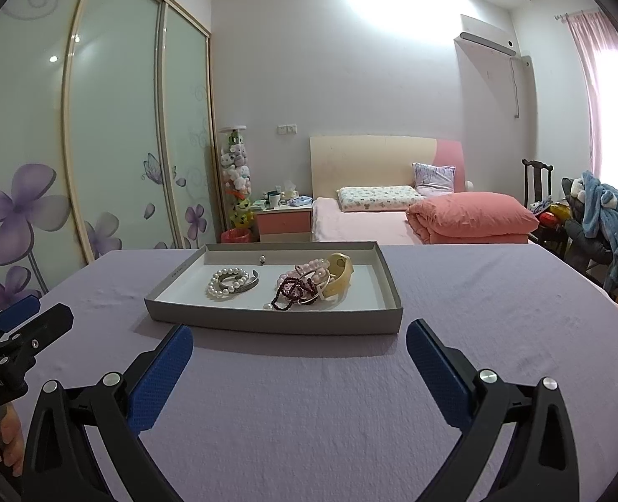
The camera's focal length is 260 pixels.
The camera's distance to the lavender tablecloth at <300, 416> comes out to 18 cm.
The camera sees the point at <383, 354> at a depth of 25 cm.
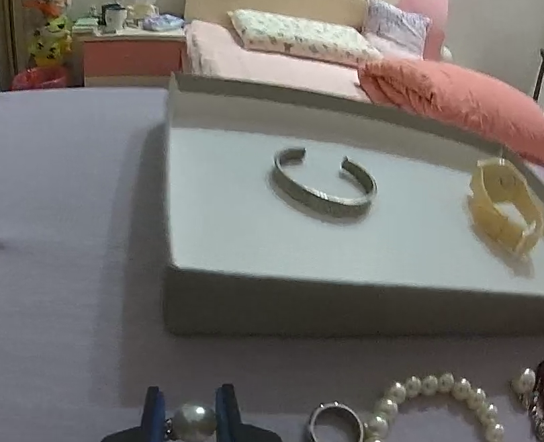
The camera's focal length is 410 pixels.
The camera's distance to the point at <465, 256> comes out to 25 cm.
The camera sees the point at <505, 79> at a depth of 253 cm.
